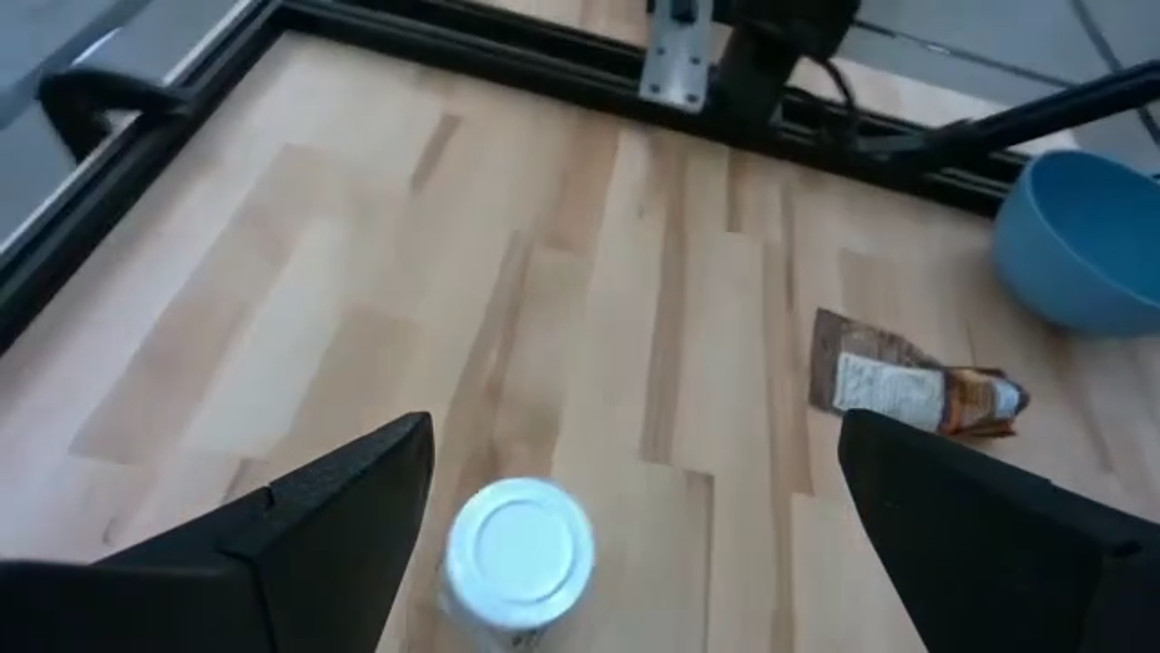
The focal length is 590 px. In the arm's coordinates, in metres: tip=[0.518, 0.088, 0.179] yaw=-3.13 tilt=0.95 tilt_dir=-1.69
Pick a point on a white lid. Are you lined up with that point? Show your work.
White lid: at (521, 543)
Where the gripper would land if lowered vertically: (571, 546)
Offset right in the image ≈ -0.015 m
Offset up in the image ≈ 0.000 m
Image right, in the arm's axes = (cos(yaw), sin(yaw)) = (cos(-3.13), sin(-3.13)) = (-1.000, -0.012)
Image up, in the arm's axes = (-sin(yaw), cos(yaw)) = (0.012, -1.000)
Move = offset right × image right + offset up × image up = -0.015 × (-1.000, -0.012) + 0.000 × (0.012, -1.000) = (0.015, 0.000) m
Goal = tip + move = (0.518, 0.088) + (0.015, 0.000) = (0.533, 0.088) m
Distance to move = √(0.015² + 0.000²) = 0.015 m
Lined up (within 0.02 m)? 0.015 < 0.02, so yes
